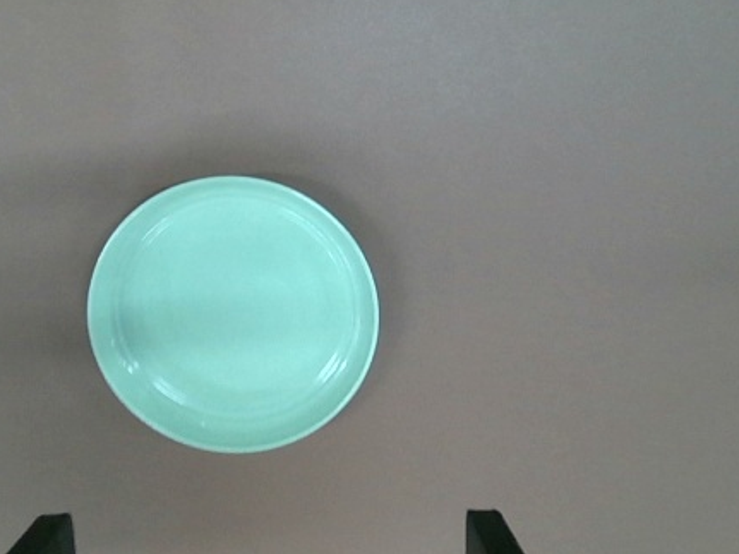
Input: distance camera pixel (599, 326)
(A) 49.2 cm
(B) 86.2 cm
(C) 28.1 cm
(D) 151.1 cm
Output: A
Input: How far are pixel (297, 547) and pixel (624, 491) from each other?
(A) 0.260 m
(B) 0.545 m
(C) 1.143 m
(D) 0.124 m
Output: A
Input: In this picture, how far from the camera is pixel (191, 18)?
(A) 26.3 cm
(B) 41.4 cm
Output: B
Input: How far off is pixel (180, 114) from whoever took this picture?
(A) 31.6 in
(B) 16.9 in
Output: B
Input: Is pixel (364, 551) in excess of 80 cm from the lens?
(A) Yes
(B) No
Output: B
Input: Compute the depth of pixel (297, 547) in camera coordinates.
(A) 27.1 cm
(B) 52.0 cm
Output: B
